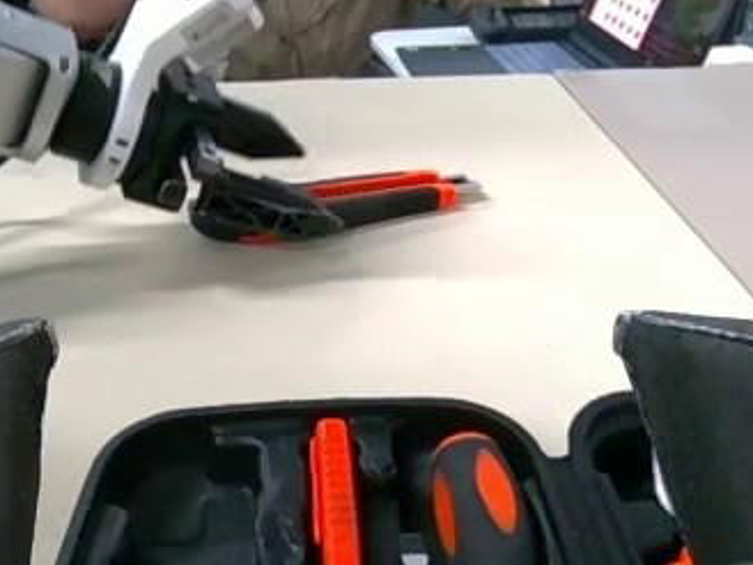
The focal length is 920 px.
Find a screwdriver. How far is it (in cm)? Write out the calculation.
Position in the image: (480, 520)
Opposite edges: (435, 509), (526, 509)
Span in pixels = 526 - 435 = 91 px
Actual span ~ 2.5 cm
Distance from the camera = focal length * actual span / span in pixels = 920 * 2.5 / 91 = 25.3 cm
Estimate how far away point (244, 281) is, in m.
0.422
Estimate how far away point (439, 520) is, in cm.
26.1
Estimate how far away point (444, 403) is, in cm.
29.6
